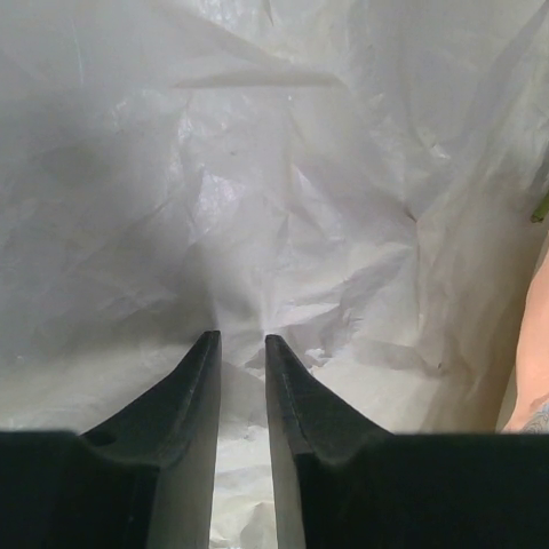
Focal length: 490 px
(1) Work out how far left or right the paper at (86, 180) is from the claw. (Unit: centimetres)
Solution: 3.5 left
(2) How far ahead, along the approach direction, is the paper at (86, 180) from the gripper fingers? (Unit: centimetres) Leave out the unit.
Solution: 0.7
